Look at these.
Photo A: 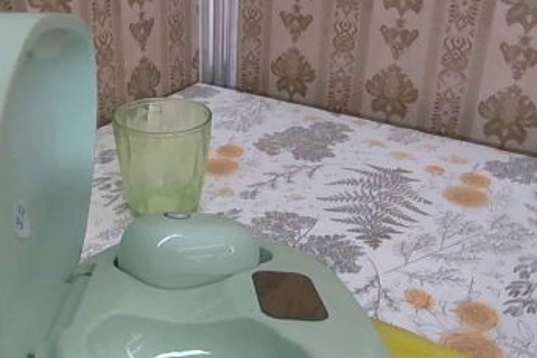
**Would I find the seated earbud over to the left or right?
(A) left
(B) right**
(A)

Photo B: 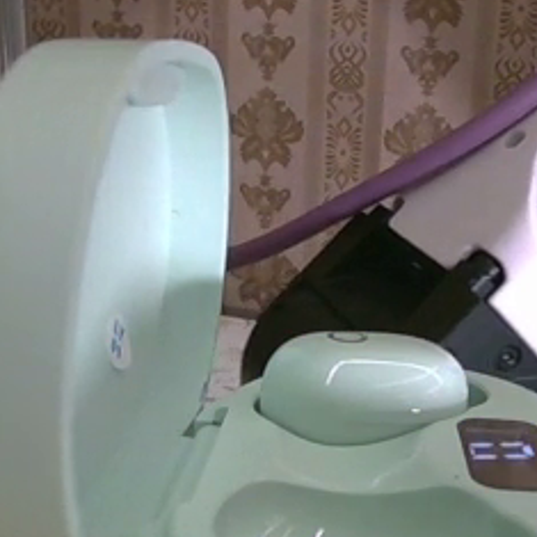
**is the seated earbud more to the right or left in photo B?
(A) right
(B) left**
(A)

